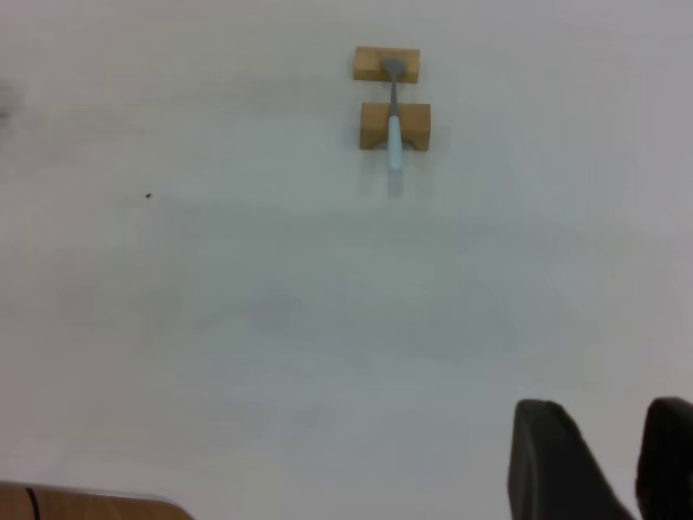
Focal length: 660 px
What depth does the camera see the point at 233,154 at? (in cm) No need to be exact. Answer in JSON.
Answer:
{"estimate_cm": 58}
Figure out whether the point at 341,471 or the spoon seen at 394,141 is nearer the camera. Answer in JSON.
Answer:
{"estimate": "point at 341,471"}
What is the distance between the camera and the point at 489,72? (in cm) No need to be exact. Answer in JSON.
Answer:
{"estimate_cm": 63}
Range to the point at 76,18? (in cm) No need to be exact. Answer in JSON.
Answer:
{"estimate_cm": 65}
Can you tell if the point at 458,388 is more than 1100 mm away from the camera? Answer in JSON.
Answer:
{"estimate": false}
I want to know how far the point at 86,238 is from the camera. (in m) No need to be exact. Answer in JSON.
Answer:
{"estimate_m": 0.53}
